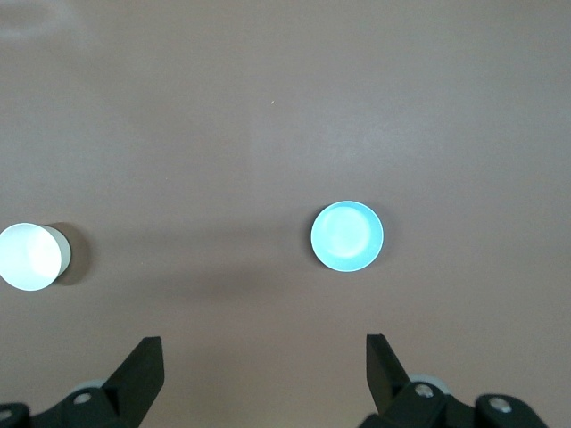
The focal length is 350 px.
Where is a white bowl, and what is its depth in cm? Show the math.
Location: (31, 256)
Opposite edges: (35, 225), (35, 290)
Size in the image = 290 - 225 = 65 px
Real size ~ 11.2 cm
Distance = focal length * real size / size in the image = 350 * 11.2 / 65 = 60.3 cm
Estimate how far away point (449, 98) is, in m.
0.58
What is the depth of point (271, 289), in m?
0.63
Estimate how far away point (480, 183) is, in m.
0.60
